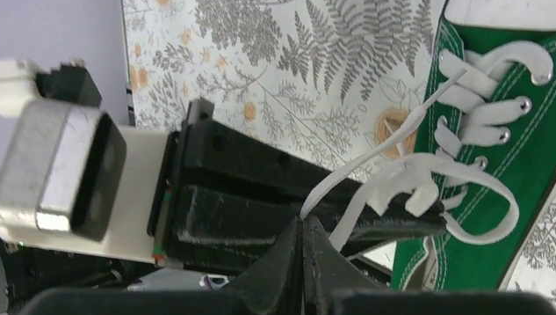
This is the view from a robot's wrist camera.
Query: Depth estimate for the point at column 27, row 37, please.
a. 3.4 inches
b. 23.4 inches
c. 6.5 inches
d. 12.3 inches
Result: b. 23.4 inches
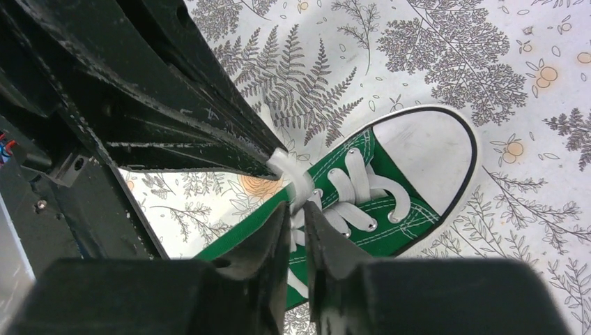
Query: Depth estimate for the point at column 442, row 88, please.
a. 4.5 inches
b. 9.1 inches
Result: b. 9.1 inches
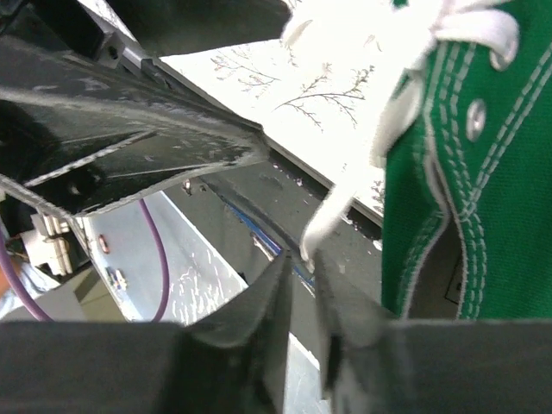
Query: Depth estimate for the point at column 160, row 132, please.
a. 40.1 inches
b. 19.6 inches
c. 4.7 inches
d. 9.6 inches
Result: c. 4.7 inches
